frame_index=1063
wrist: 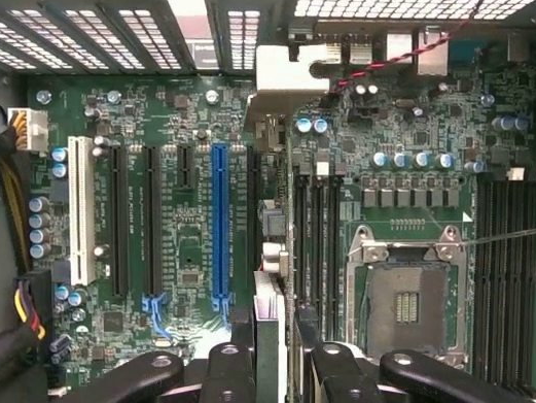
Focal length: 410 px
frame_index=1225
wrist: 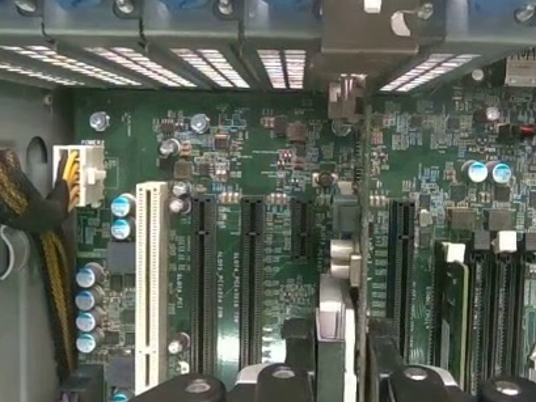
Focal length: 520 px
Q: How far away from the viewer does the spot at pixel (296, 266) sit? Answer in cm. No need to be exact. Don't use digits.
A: Twenty-two centimetres
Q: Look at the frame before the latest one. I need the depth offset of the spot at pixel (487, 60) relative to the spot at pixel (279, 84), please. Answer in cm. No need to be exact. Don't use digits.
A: Thirteen centimetres
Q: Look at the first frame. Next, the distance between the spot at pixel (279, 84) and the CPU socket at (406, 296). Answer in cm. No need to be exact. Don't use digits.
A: Nineteen centimetres
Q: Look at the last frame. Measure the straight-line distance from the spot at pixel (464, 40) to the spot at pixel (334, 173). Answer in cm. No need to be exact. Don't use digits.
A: Eleven centimetres
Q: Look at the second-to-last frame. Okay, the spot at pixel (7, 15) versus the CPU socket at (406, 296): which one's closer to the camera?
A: The spot at pixel (7, 15)
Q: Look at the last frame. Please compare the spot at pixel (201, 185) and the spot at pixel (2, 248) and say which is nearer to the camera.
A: The spot at pixel (2, 248)
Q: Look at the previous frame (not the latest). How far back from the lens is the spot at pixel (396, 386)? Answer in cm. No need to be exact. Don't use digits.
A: Ten centimetres
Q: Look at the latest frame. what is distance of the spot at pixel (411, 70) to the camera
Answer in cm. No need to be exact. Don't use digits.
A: Fourteen centimetres
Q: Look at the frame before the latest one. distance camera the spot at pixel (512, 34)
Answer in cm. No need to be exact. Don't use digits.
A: Twenty-three centimetres
